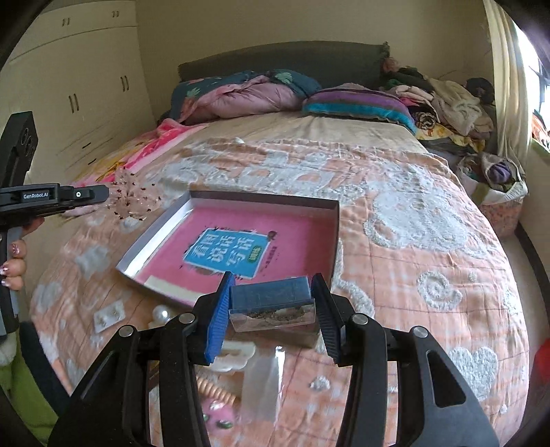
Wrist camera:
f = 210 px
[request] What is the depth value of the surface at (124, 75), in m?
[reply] 1.606 m or so.
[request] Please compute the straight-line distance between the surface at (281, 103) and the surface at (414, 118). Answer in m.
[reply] Estimated: 0.898 m.
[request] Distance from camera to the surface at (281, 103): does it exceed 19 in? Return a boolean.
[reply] true
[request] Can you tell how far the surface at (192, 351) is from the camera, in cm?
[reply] 5.8 cm or so.
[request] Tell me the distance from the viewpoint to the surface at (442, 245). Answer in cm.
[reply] 26.6 cm from the camera.
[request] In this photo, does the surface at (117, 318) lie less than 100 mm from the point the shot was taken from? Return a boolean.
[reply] false
